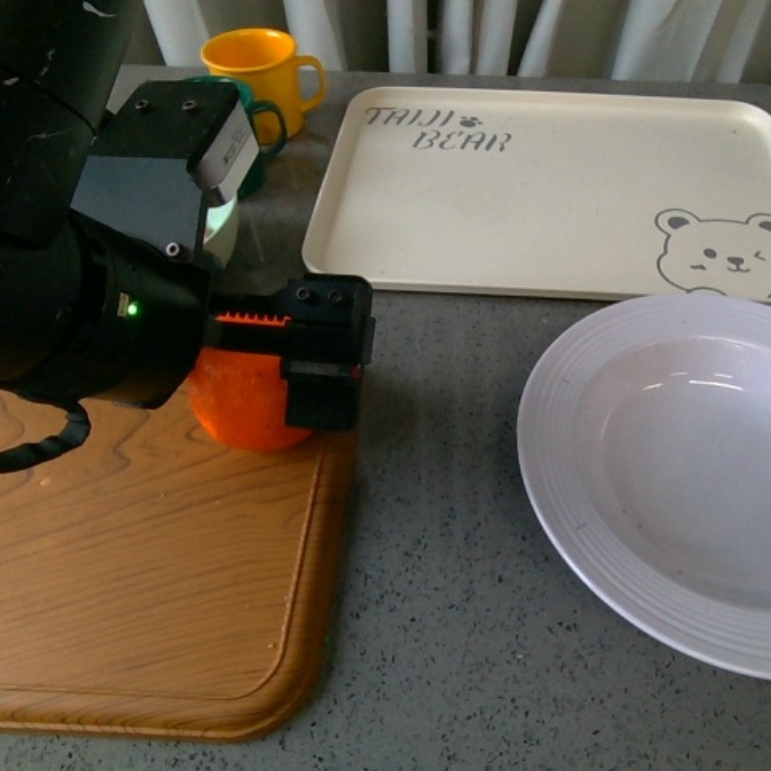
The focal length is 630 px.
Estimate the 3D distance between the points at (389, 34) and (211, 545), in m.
0.553
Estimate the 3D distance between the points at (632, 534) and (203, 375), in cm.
22.3
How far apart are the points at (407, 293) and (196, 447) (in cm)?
17.6
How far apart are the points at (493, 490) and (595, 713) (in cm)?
11.5
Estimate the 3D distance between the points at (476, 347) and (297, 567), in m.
0.179
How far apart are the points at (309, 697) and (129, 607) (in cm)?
9.0
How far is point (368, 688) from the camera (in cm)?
27.7
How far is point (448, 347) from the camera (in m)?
0.403
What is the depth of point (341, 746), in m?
0.262
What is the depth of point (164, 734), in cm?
25.9
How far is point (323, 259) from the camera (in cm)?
45.3
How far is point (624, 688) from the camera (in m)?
0.279
